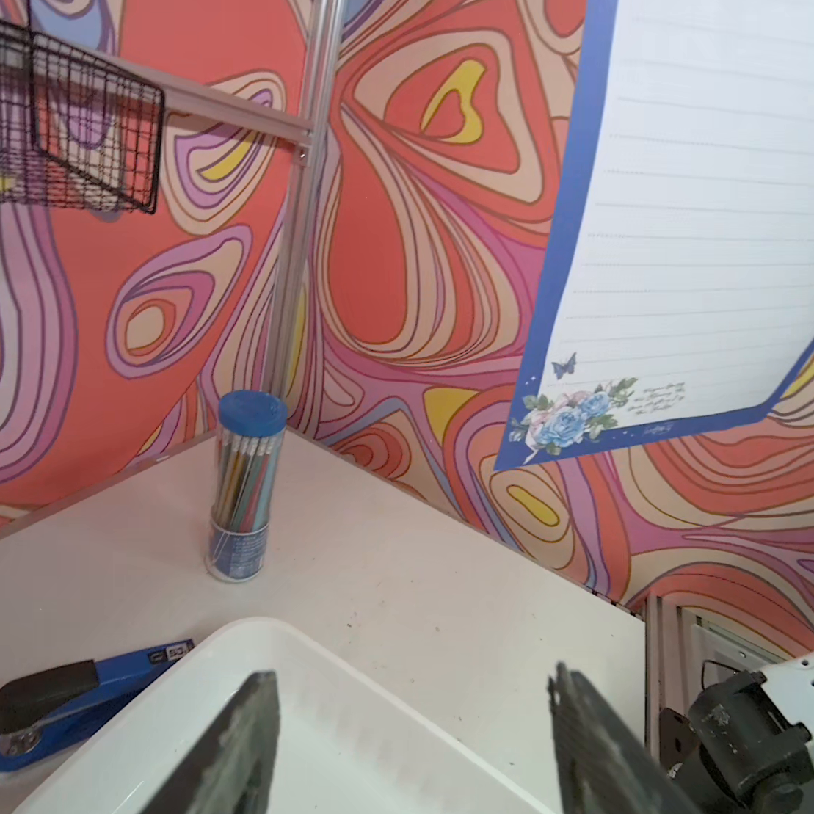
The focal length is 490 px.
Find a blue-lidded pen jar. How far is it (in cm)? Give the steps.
Location: (249, 412)
Edges: (238, 582), (255, 391)
Size in the image = √((255 − 238)² + (582 − 391)²) = 192 px
Physical size ≈ 21.4 cm
Depth = focal length × physical size / size in the image = 490 × 21.4 / 192 = 54.6 cm
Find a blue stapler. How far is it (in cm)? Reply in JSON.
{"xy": [53, 705], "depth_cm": 37.2}
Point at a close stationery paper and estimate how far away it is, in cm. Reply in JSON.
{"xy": [754, 100], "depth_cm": 15.9}
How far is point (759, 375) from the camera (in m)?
0.248
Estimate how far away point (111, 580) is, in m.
0.530
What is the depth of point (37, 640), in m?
0.459
